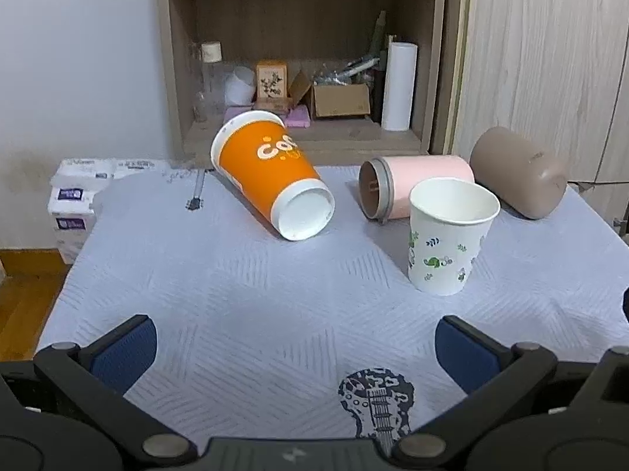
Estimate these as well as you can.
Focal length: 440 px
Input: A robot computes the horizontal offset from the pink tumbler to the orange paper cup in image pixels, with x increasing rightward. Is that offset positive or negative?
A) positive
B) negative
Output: B
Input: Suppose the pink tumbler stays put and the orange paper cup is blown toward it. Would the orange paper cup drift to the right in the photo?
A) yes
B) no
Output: A
